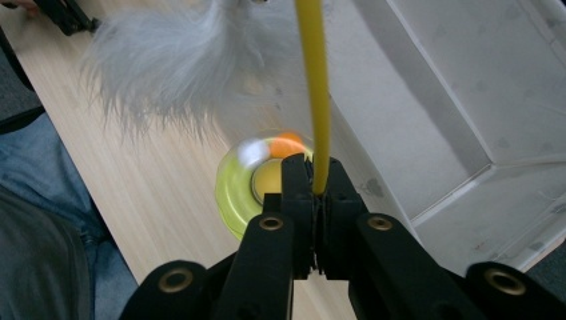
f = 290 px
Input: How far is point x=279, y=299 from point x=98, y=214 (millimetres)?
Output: Approx. 498 mm.
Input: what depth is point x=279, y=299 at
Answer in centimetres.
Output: Approx. 5.1 cm.
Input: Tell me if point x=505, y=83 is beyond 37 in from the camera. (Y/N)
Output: N.
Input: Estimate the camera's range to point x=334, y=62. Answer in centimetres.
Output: Approx. 46.1 cm.
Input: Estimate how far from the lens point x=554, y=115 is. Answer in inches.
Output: Approx. 13.9 in.
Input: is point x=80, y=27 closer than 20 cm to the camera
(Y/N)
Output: N.
